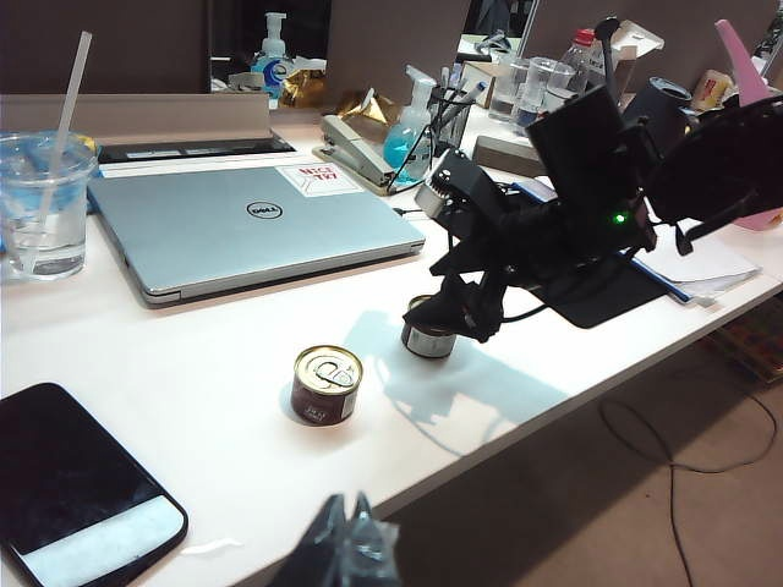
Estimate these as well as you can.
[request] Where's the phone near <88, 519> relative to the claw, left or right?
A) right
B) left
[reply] B) left
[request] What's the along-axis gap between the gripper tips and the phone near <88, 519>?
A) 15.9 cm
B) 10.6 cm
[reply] A) 15.9 cm
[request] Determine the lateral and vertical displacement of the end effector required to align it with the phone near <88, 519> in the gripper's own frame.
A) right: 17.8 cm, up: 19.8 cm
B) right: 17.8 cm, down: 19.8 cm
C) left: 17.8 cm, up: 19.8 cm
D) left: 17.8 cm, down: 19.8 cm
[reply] D) left: 17.8 cm, down: 19.8 cm
